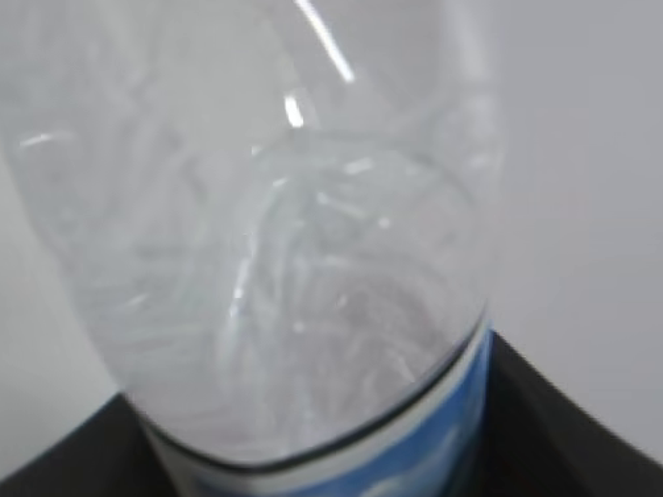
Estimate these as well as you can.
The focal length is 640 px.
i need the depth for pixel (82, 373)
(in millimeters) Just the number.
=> 223
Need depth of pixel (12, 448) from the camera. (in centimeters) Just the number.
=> 18.7
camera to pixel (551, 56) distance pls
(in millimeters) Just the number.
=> 269
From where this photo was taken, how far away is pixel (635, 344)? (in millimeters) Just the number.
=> 302
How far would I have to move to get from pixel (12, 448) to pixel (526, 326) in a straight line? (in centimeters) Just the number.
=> 21.0
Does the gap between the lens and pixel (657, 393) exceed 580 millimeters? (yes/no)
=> no
